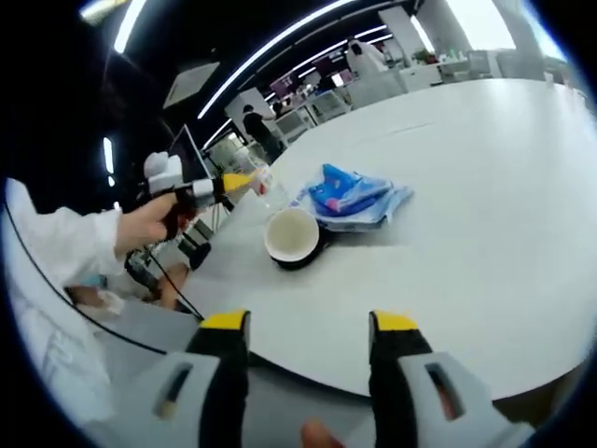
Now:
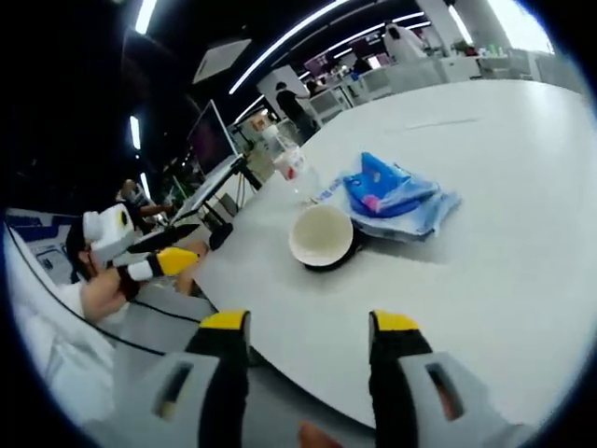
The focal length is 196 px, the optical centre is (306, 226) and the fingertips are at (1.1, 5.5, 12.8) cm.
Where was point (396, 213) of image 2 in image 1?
[356, 210]
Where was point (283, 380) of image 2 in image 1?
[278, 372]
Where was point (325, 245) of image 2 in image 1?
[295, 244]
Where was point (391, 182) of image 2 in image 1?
[349, 186]
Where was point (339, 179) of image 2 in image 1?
[304, 190]
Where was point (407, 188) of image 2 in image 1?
[362, 187]
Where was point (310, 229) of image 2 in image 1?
[281, 230]
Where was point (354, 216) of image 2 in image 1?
[319, 217]
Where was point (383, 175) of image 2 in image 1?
[343, 182]
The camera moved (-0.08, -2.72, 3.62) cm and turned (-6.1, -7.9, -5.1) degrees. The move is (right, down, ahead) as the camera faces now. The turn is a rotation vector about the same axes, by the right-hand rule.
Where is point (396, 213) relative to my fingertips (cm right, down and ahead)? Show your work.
In image 1: (356, 210)
Lens distortion: small
With the camera's turn undone = (356, 210) rotated by (6.1, 7.9, 5.1) degrees = (389, 194)
Parallax in y = 194 − 213 = -19 px
Pixels from centre = 194 − 226 = -32 px
Depth = (focal length × move down − pixels from centre × move ahead) / parallax = (196 × (-2.72) − (-32) × 3.62) / (-19) = (-533.12 − (-115.84)) / (-19) = -417.28 / (-19) = 22.0 cm
Right of the camera ≈ 10.9 cm
Down from the camera ≈ -1.6 cm
Offset = (right, down, depth) − fingertips = (10.9, -1.6, 22.0) − (1.1, 5.5, 12.8) = (9.8, -7.1, 9.2) cm
Between the fingers? no
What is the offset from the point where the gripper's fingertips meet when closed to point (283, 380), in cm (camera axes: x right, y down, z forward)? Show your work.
In image 1: (278, 372)
Lens distortion: too large to triangulate
Depth by eye ≈ 17.5 cm
Right of the camera ≈ -2.7 cm
Down from the camera ≈ 17.9 cm
Offset = (right, down, depth) − fingertips = (-2.7, 17.9, 17.5) − (1.1, 5.5, 12.8) = (-3.8, 12.4, 4.7) cm
Between the fingers? no
